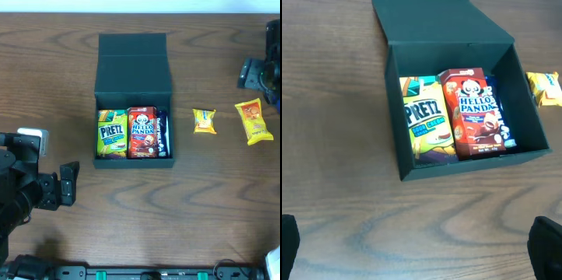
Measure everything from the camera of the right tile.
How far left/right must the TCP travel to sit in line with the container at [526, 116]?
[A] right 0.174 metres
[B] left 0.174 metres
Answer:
[A] right 0.174 metres
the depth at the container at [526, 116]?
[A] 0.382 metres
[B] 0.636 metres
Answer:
[A] 0.382 metres
